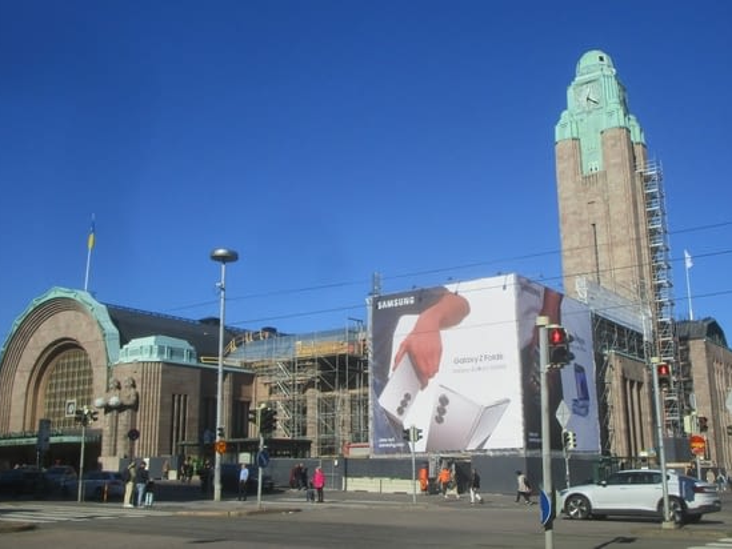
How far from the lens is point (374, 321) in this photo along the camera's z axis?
5479 centimetres

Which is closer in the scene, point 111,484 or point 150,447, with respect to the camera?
point 111,484

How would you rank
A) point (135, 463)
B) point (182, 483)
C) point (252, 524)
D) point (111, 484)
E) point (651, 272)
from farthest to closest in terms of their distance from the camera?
point (651, 272)
point (182, 483)
point (111, 484)
point (135, 463)
point (252, 524)

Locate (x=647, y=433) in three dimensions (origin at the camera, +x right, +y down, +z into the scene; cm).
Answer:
(2246, 1273, 6597)

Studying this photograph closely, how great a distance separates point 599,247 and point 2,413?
53237 mm

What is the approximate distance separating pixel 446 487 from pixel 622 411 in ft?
83.8

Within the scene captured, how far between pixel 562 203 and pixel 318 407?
31308 millimetres

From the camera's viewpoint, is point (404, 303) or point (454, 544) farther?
point (404, 303)

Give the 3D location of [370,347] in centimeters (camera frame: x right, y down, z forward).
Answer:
(27, 477, 5477)

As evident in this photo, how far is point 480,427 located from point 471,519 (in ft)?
82.2

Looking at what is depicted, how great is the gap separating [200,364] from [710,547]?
174ft

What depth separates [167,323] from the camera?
73.4m

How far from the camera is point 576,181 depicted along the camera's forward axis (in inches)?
3068

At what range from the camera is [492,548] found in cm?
1520

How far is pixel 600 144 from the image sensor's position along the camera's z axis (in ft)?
254

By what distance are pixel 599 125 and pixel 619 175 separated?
637 centimetres

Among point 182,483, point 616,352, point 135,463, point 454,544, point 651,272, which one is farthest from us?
point 651,272

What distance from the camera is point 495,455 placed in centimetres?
4628

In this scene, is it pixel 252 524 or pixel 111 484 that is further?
pixel 111 484

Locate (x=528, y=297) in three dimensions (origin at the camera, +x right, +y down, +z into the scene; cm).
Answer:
(987, 142, 5035)

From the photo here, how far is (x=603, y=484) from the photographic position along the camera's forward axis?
77.2 ft

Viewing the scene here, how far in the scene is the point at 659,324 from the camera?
72301 millimetres

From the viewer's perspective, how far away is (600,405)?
59187 millimetres
